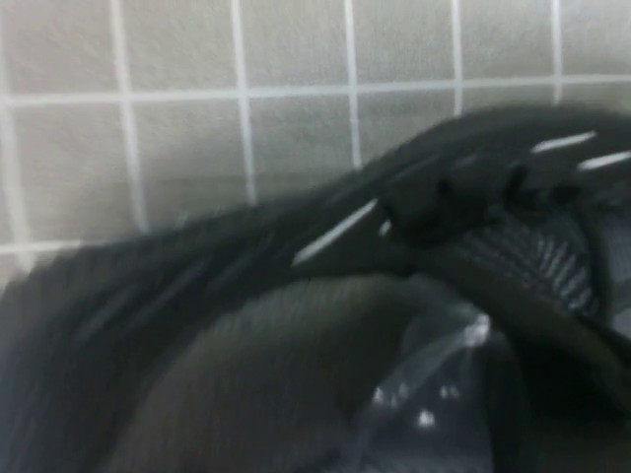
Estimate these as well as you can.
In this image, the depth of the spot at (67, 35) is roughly 196 mm.
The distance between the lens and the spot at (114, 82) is 200 mm.
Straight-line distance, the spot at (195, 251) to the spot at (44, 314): 50 mm.
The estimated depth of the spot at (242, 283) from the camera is 196 mm.
